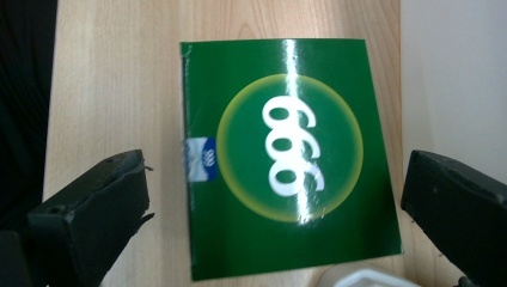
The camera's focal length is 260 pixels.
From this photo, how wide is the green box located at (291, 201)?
7.3cm
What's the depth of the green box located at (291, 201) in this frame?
9.1cm
